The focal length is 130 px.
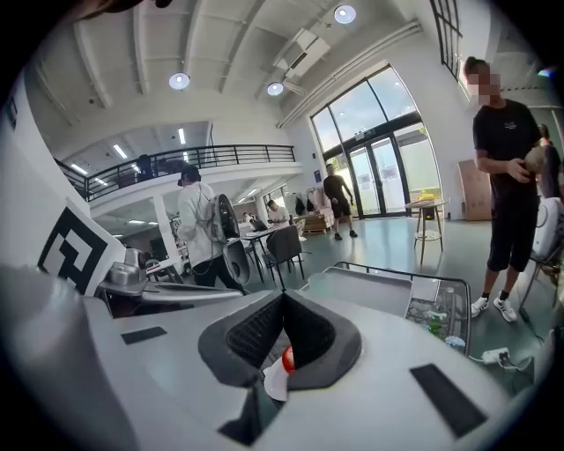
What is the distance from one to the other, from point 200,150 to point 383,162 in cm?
557.8

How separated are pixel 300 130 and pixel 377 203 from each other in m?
4.109

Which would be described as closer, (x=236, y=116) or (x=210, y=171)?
(x=210, y=171)

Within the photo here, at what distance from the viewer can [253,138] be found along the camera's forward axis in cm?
450.4

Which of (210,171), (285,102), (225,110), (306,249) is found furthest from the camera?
(285,102)

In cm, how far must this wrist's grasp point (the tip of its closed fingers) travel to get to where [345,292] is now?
46.8

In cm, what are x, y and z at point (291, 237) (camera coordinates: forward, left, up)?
(152.7, -9.4, -13.7)

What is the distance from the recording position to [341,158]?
162.92 inches

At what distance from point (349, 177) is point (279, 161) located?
8.830ft

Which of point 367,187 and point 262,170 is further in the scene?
point 262,170

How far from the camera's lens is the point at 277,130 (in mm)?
5028

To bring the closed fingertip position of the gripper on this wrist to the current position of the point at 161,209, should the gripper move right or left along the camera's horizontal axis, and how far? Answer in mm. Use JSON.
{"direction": "left", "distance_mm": 3248}

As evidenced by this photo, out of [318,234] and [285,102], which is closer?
[318,234]

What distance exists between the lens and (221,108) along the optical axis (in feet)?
12.429

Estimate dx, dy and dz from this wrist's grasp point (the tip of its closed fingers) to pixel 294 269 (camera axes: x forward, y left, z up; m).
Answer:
(1.987, -0.196, -0.667)

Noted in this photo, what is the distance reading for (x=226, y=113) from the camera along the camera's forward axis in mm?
3906

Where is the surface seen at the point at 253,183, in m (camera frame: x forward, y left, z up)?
(5.380, 1.243, 1.755)

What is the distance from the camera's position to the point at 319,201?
4672 millimetres

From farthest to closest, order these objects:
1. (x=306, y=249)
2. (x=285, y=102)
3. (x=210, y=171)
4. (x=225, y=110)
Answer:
(x=285, y=102), (x=225, y=110), (x=210, y=171), (x=306, y=249)

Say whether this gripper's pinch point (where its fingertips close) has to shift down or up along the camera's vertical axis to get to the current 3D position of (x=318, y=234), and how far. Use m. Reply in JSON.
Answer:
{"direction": "down", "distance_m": 0.213}

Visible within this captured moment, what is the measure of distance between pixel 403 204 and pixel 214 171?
5.448 m

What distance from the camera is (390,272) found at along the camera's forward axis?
46.6 centimetres

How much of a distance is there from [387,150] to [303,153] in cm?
309.3

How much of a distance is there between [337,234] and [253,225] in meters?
1.962

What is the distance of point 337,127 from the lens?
3864 mm

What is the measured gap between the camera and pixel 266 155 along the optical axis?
470.6 cm

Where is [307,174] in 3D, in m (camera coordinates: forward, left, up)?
(5.154, -1.006, 2.050)
